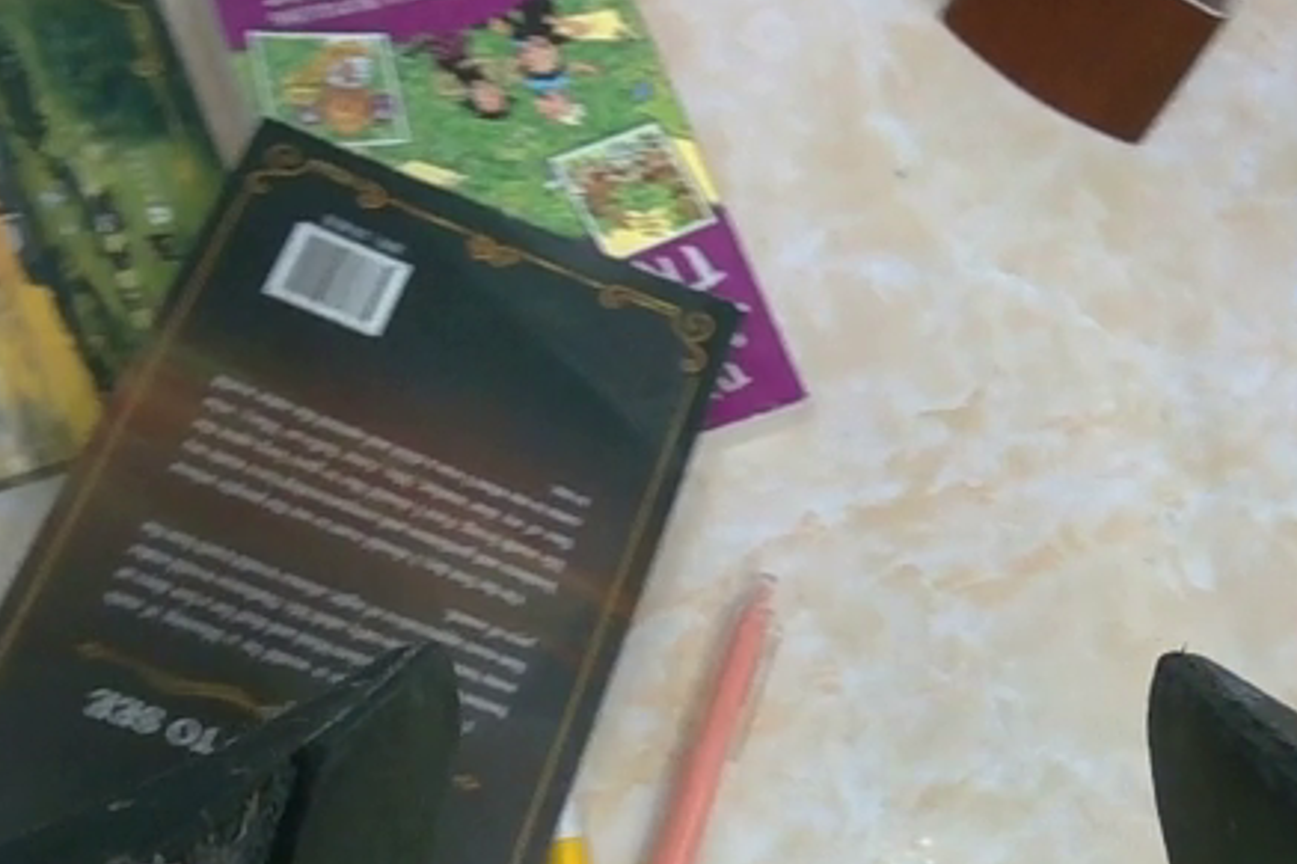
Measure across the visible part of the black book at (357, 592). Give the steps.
Real size: about 14.3 cm
Endpoints: (71, 478), (603, 690)
Size in pixels = sqrt((603 - 71)^2 + (690 - 478)^2) = 573 px
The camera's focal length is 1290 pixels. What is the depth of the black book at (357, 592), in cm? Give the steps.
Distance from the camera = focal length * real size / size in pixels = 1290 * 14.3 / 573 = 32.2 cm
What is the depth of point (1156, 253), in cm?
48.6
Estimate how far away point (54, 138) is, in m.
0.362
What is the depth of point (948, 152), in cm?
47.1
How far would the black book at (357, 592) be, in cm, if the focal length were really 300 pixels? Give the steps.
Distance from the camera = focal length * real size / size in pixels = 300 * 14.3 / 573 = 7.5 cm
